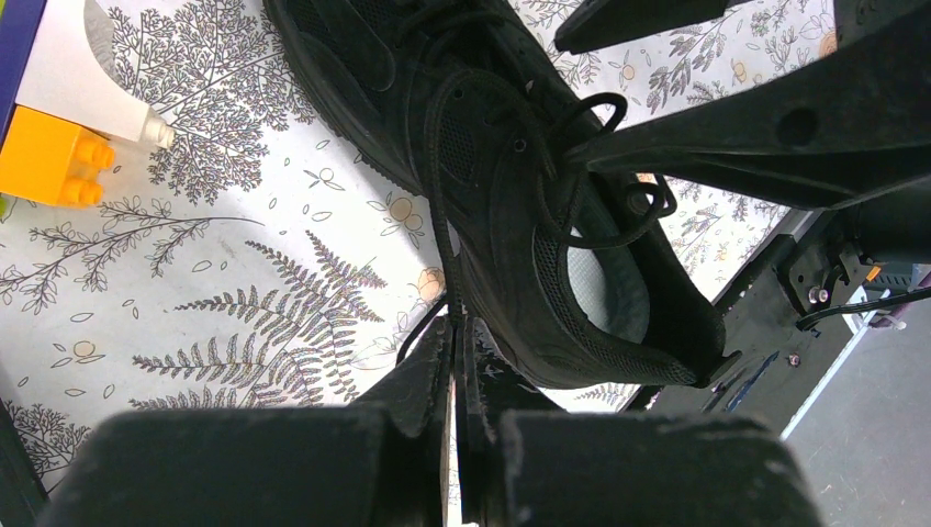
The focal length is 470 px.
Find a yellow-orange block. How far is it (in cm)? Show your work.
Location: (51, 159)
Edges: (41, 203), (67, 121)
Size in pixels = √((67 - 41)² + (203 - 121)²) = 86 px
Physical size ≈ 3.2 cm
Distance from the camera = focal length · physical size / size in pixels = 470 · 3.2 / 86 = 17.5 cm
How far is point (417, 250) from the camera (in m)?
0.258
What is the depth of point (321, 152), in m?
0.236
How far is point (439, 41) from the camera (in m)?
0.175
